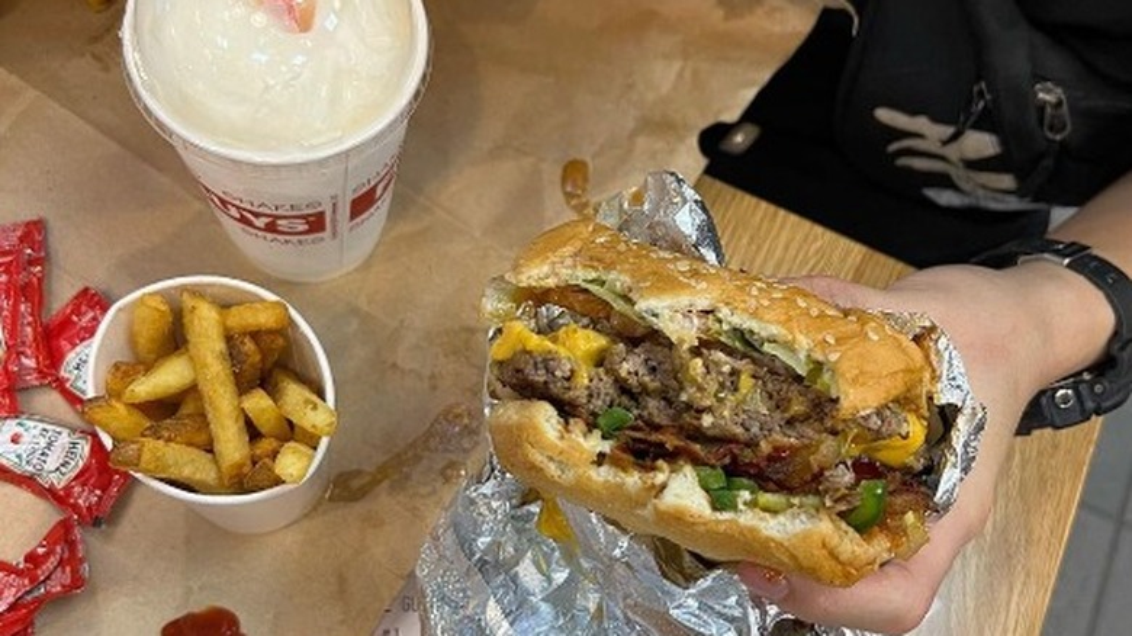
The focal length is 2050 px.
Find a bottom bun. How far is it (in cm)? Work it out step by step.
Position in the image: (675, 503)
Endpoints: (492, 436), (872, 569)
Span in pixels = √((872 − 492)² + (569 − 436)²) = 403 px
Actual span ≈ 11.4 cm
Depth = focal length × actual span ÷ span in pixels = 2050 × 11.4 ÷ 403 = 58.0 cm
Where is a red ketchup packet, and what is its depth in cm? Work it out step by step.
Position in the image: (74, 343)
Endpoints: (66, 398), (83, 288)
Span in pixels = √((83 − 66)² + (398 − 288)²) = 111 px
Actual span ≈ 4.1 cm
Depth = focal length × actual span ÷ span in pixels = 2050 × 4.1 ÷ 111 = 75.7 cm
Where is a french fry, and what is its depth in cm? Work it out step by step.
Position in the image: (216, 385)
Endpoints: (195, 292), (238, 484)
Span in pixels = √((238 − 195)² + (484 − 292)²) = 197 px
Actual span ≈ 6.5 cm
Depth = focal length × actual span ÷ span in pixels = 2050 × 6.5 ÷ 197 = 67.6 cm
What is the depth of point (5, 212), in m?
0.778
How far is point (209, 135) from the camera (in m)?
0.687
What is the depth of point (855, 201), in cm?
84.7
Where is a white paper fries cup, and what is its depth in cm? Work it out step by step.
Position in the image: (296, 357)
Endpoints: (151, 285), (296, 520)
Span in pixels = √((296 − 151)² + (520 − 285)²) = 276 px
Actual span ≈ 9.6 cm
Depth = focal length × actual span ÷ span in pixels = 2050 × 9.6 ÷ 276 = 71.3 cm
